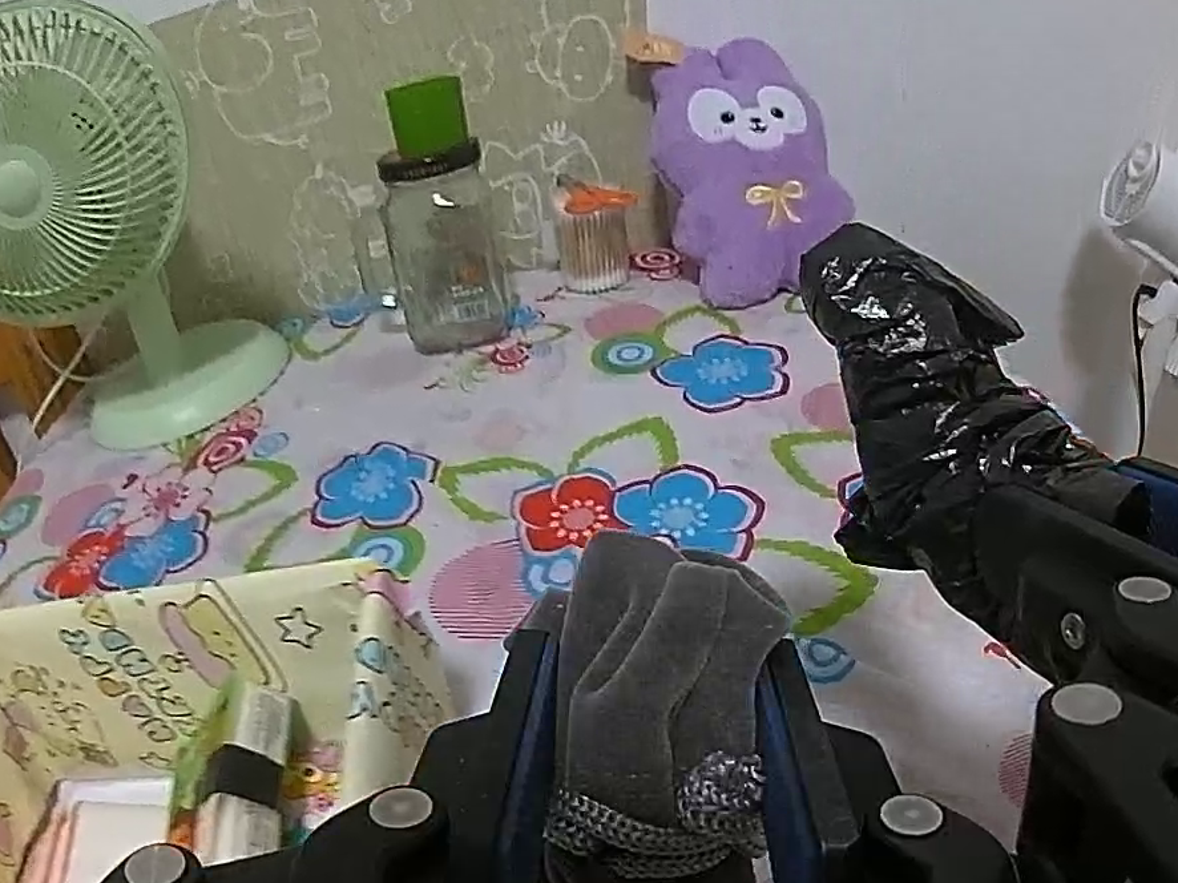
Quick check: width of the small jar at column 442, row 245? 0.07 m
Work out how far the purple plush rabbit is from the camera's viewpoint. Roughly 0.56 m.
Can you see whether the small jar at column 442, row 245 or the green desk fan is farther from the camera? The small jar is the farther one.
